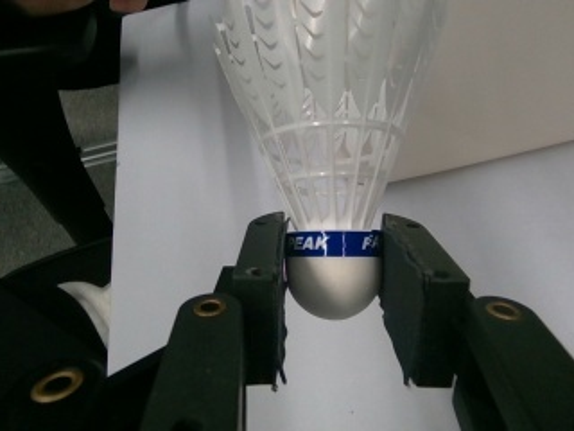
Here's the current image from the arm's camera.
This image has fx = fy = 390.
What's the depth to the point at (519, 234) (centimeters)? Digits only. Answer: 23.2
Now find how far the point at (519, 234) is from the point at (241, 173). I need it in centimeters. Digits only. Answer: 18.8
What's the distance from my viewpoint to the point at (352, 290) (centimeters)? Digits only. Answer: 9.3
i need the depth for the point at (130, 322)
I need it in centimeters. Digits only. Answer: 24.4
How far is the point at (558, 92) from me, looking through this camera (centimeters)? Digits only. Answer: 20.2
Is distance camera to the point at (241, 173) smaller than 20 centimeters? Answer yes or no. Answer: no
